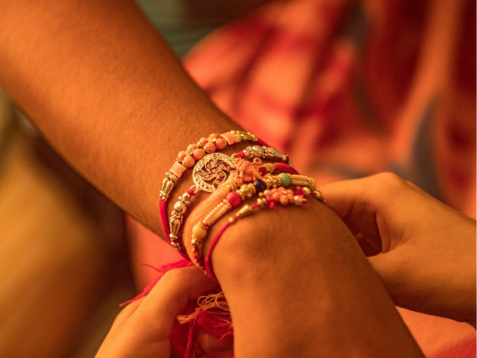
Quick one: is the om pendant at (214,171) under 0.04 meters wide? Reply YES or NO.
Answer:
YES
How far is the om pendant at (214,171) from where the picture was taken?
Answer:
Approximately 0.311 meters
